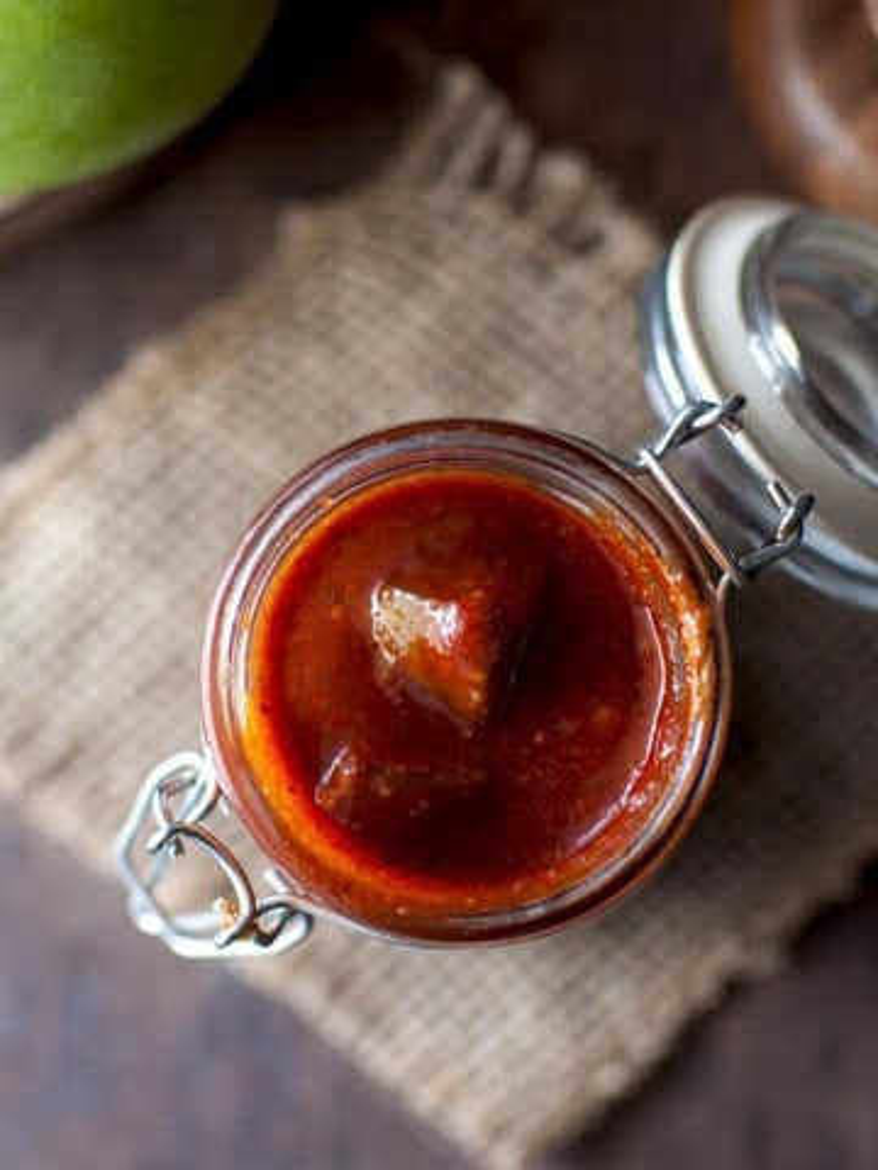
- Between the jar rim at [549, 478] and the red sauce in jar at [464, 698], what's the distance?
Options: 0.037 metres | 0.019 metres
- 0.037 metres
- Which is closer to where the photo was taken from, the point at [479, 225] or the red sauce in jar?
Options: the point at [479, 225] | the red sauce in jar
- the red sauce in jar
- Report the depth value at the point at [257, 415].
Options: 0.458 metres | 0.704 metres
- 0.458 metres
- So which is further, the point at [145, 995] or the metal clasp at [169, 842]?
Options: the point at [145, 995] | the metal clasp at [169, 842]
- the point at [145, 995]
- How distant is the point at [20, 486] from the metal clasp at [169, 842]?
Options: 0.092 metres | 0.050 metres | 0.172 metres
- 0.092 metres
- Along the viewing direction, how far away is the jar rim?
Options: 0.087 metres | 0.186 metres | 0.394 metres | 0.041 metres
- 0.394 metres
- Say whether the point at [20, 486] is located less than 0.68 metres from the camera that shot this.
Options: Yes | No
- Yes
